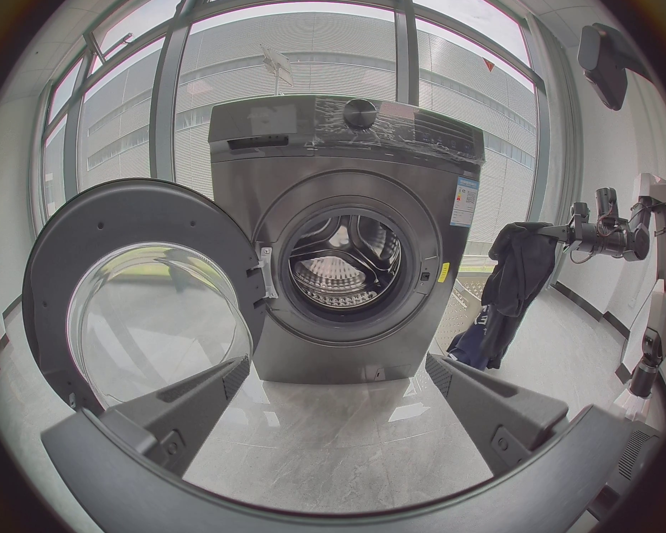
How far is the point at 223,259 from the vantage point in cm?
28.5

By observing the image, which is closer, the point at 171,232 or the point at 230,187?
the point at 171,232

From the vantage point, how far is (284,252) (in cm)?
38.9

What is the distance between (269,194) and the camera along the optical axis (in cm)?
33.3

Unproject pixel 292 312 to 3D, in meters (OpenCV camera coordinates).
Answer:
(-0.104, 0.118, 0.463)

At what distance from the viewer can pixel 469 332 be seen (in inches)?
21.80

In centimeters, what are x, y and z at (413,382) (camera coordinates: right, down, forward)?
(31.2, 45.2, 61.1)

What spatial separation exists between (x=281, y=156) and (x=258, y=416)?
2.395ft

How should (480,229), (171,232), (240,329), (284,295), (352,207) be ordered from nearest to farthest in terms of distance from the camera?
(171,232)
(240,329)
(352,207)
(284,295)
(480,229)

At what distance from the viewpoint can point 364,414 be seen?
0.51 metres

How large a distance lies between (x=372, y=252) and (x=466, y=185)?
0.40 metres

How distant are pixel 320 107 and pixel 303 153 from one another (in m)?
0.09

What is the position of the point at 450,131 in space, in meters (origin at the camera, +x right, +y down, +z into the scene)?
(0.237, -0.272, 0.280)

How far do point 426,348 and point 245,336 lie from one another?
553mm

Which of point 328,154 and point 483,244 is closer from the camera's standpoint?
point 328,154

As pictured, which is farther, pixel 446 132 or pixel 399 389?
pixel 399 389

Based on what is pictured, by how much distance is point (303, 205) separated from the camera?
1.158ft

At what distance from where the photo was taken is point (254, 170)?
0.31 m

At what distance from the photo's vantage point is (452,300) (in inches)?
26.62

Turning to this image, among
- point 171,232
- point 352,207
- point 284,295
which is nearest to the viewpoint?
point 171,232

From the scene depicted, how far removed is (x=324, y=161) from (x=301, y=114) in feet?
0.32

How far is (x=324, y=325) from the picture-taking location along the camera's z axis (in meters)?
0.48

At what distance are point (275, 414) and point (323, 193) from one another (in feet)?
2.19
